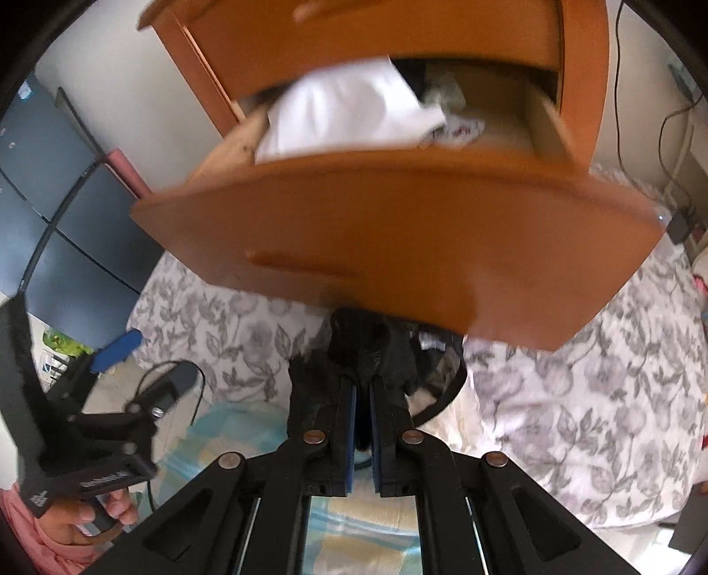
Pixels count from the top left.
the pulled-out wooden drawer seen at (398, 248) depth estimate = 13.1 cm
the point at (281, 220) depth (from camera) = 14.0 cm
